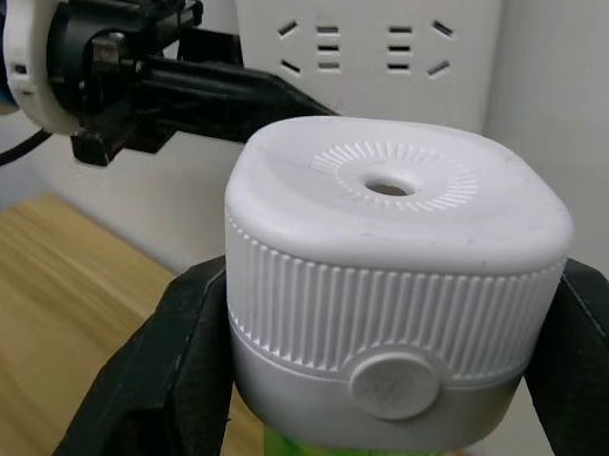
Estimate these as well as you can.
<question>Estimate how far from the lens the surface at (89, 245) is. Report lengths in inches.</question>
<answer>21.6 inches</answer>
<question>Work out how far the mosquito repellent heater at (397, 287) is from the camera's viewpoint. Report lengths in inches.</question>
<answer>2.4 inches</answer>
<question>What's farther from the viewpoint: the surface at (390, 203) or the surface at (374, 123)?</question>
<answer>the surface at (374, 123)</answer>
